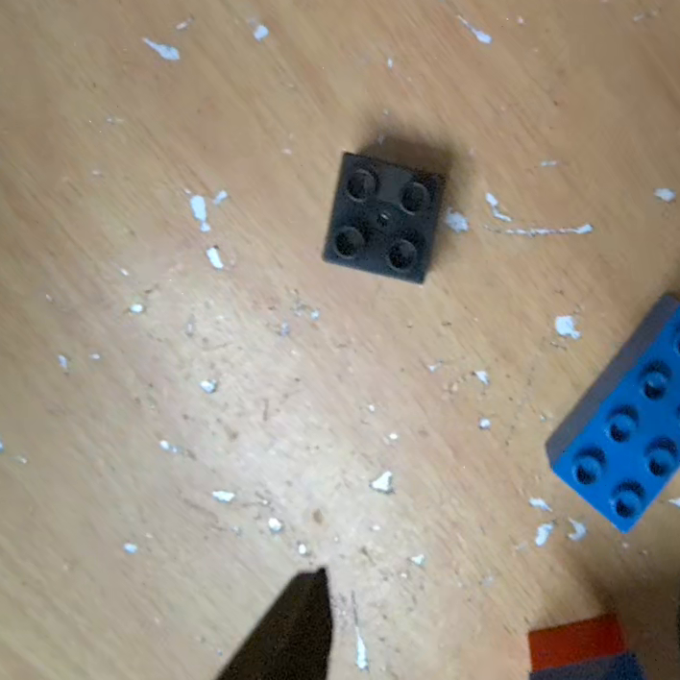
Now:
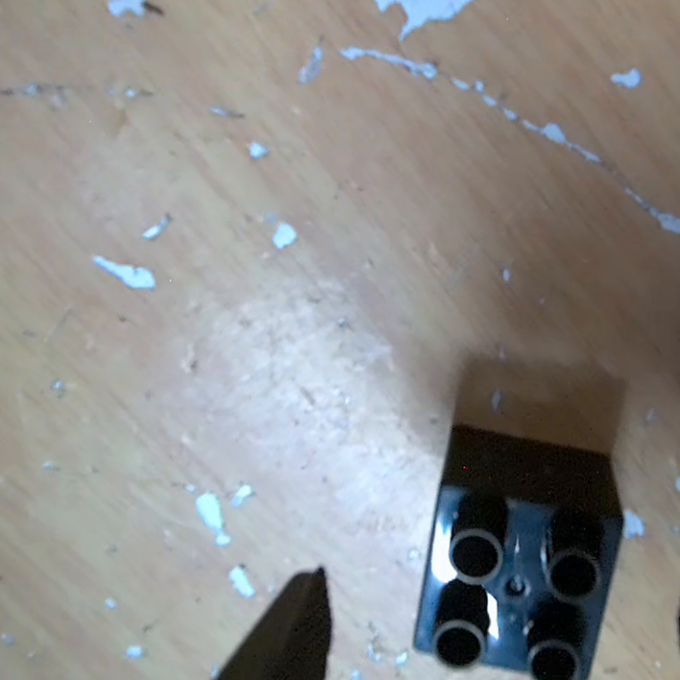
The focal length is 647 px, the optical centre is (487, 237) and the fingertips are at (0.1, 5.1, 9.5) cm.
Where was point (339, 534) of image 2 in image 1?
[280, 225]
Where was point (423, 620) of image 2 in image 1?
[327, 236]
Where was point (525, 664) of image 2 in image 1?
[387, 256]
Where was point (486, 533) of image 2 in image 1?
[365, 171]
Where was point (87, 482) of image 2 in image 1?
[120, 186]
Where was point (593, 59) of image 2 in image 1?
out of view
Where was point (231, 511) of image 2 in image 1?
[213, 208]
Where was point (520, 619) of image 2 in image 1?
[386, 238]
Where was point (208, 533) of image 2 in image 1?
[196, 223]
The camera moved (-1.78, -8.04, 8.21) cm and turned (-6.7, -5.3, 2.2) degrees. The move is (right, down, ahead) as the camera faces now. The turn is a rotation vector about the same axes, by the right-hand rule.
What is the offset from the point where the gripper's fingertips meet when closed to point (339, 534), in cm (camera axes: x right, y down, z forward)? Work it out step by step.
In image 1: (280, 225)
Lens distortion: small
Without the rotation = (280, 225) rotated by (6.7, 5.3, -2.2) degrees = (341, 157)
Shift in y = 157 - 534 = -377 px
Pixels from centre = 157 - 237 = -80 px
Depth = (focal length * move down - pixels from centre * move ahead) / shift = (647 * (-8.04) - (-80) * 8.21) / (-377) = (-5201.88 - (-656.8)) / (-377) = -4545.08 / (-377) = 12.1 cm
Right of the camera: about -2.8 cm
Down from the camera: about 5.1 cm
From the fingertips = (right, down, depth) - fingertips = (-2.8, 5.1, 12.1) - (0.1, 5.1, 9.5) = (-2.9, 0.0, 2.6) cm
Between the fingers? no
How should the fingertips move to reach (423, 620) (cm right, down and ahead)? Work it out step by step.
In image 1: (327, 236)
Lens distortion: small
Without the rotation = (327, 236) rotated by (6.7, 5.3, -2.2) degrees = (387, 166)
Shift in y = 166 - 620 = -454 px
Pixels from centre = 166 - 237 = -71 px
Depth = (focal length * move down - pixels from centre * move ahead) / shift = (647 * (-8.04) - (-71) * 8.21) / (-454) = (-5201.88 - (-582.91)) / (-454) = -4618.97 / (-454) = 10.2 cm
Right of the camera: about -1.0 cm
Down from the camera: about 5.6 cm
From the fingertips = (right, down, depth) - fingertips = (-1.0, 5.6, 10.2) - (0.1, 5.1, 9.5) = (-1.1, 0.5, 0.7) cm
Between the fingers? yes
